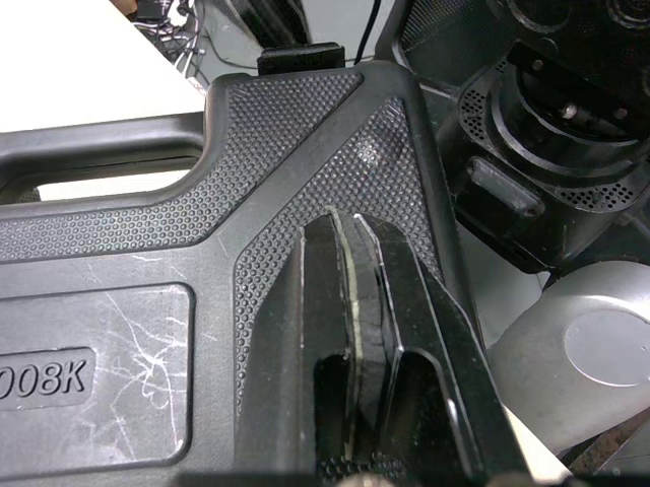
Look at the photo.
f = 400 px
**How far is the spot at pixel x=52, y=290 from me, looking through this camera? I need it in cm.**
10.4

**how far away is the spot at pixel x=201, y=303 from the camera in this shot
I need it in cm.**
10.4

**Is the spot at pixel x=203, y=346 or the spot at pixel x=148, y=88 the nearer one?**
spot at pixel x=203, y=346

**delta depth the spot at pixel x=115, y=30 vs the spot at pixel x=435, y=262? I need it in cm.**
16.0

